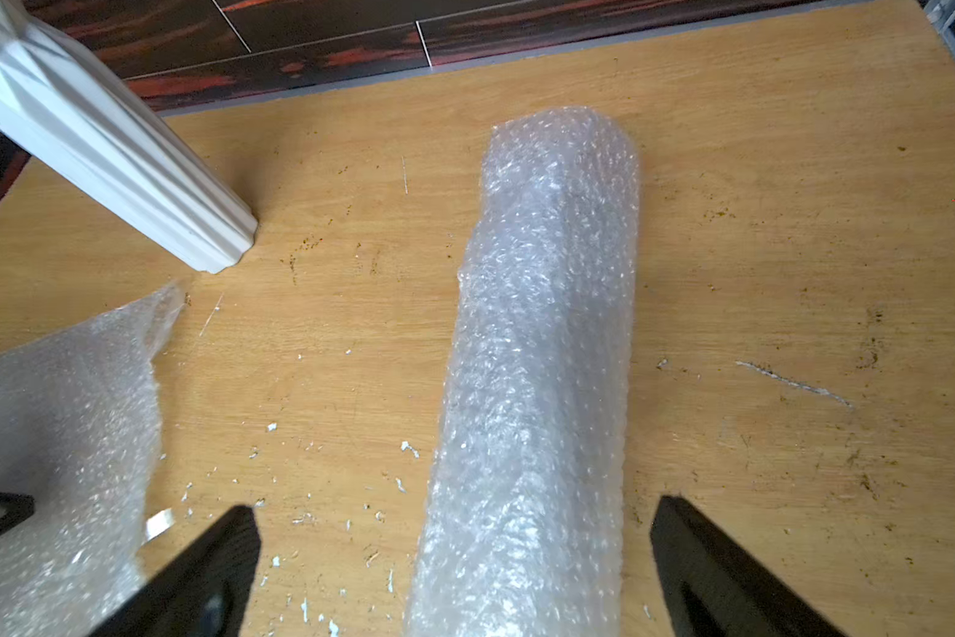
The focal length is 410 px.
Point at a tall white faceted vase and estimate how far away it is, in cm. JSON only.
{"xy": [37, 83], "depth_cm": 26.5}
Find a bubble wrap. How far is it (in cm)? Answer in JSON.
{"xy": [517, 583], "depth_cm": 17.6}
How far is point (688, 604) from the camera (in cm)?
8.7
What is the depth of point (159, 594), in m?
0.07
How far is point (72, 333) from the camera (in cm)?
44.4
